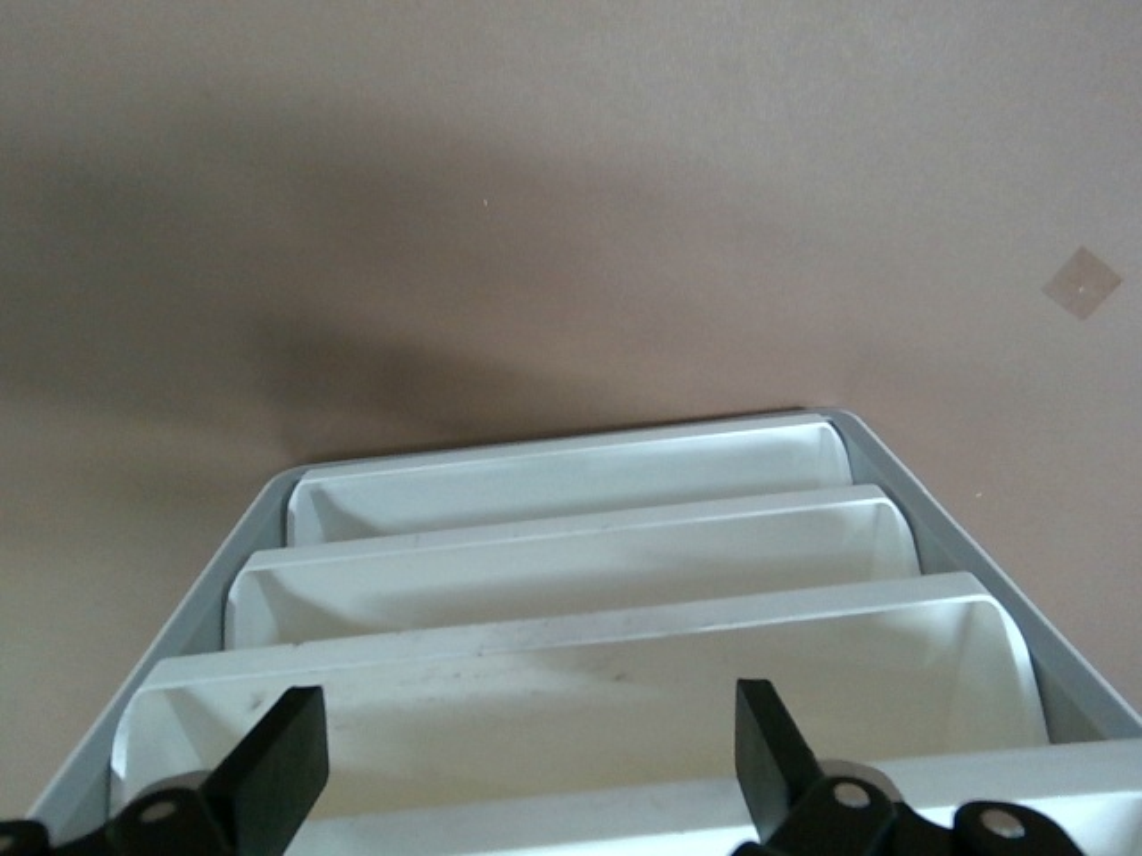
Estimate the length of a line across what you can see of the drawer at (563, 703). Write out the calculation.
True span ≈ 25.6 cm
Edge pixels: (115, 750), (1029, 655)
Span in pixels = sqrt((1029 - 115)^2 + (750 - 655)^2) = 919 px
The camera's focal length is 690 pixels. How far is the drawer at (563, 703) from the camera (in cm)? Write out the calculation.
Depth = focal length * true span / span in pixels = 690 * 25.6 / 919 = 19.2 cm
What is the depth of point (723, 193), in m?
0.29
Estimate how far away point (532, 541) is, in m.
0.26
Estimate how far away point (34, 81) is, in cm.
26.5
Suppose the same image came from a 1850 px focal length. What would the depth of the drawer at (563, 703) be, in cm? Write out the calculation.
Depth = focal length * true span / span in pixels = 1850 * 25.6 / 919 = 51.5 cm
